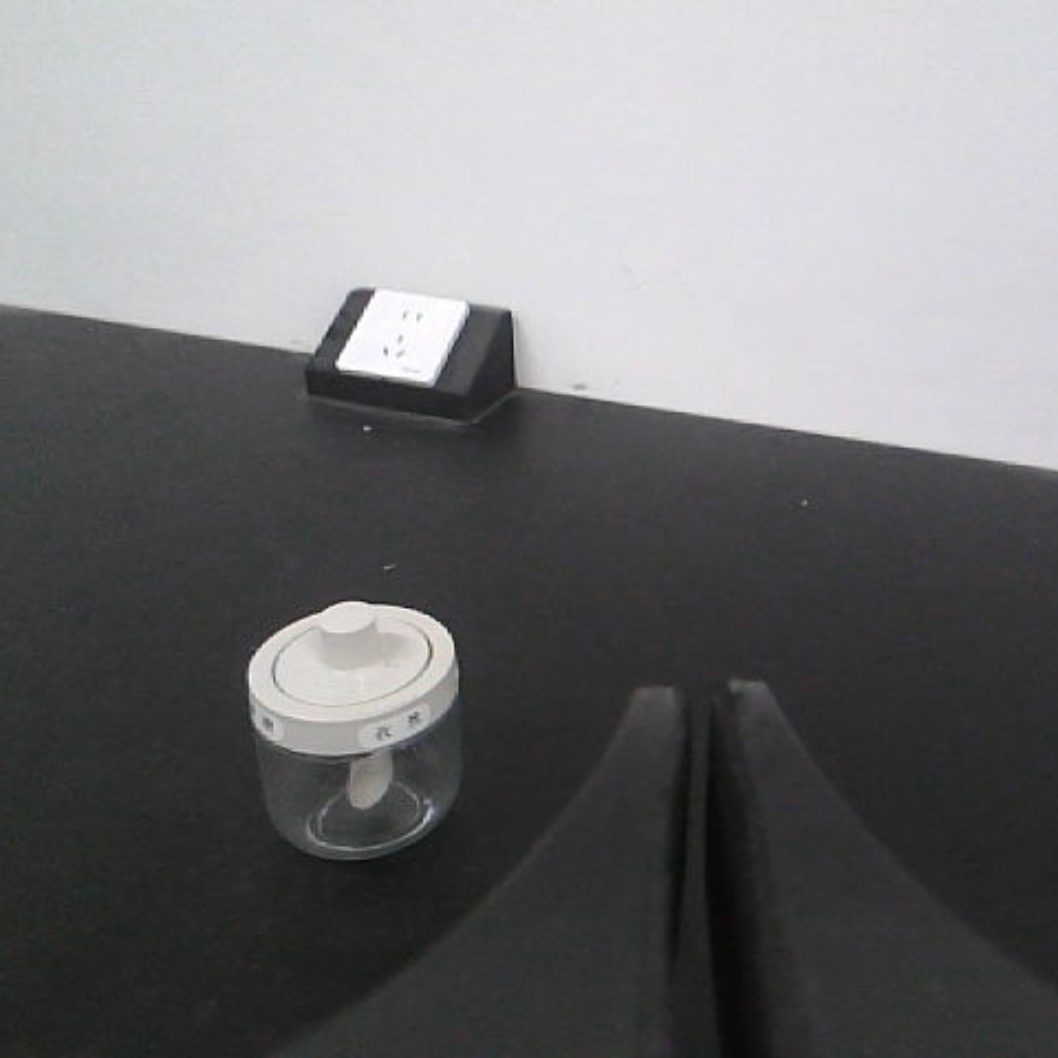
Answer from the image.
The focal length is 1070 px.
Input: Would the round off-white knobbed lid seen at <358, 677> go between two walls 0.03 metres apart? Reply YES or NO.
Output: NO
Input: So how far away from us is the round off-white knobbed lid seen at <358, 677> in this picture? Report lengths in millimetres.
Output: Roughly 421 millimetres from the viewpoint.
